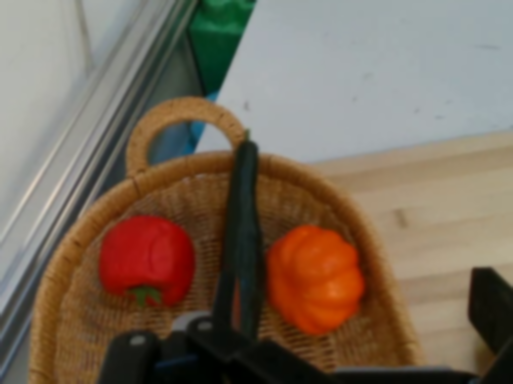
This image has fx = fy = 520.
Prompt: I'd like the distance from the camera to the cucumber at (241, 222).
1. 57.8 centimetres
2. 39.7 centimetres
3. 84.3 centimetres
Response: 2

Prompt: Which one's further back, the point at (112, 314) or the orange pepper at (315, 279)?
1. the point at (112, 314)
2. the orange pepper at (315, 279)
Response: 1

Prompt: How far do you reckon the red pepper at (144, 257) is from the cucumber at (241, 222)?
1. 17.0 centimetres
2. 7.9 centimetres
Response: 2

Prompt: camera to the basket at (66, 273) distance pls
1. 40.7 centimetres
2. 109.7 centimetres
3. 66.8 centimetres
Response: 1

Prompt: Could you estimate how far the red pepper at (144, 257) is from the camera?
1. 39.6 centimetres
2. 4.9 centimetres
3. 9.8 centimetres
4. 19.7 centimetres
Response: 1

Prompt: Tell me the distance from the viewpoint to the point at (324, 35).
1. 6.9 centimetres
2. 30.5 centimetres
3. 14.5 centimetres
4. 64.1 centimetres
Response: 4

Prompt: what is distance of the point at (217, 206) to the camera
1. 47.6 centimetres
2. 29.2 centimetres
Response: 1

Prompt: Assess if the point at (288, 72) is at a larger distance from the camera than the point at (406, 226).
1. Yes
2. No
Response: 1

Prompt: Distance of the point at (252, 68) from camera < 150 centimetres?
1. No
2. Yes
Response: 2

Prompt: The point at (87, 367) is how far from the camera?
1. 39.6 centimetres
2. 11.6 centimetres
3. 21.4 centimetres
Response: 1

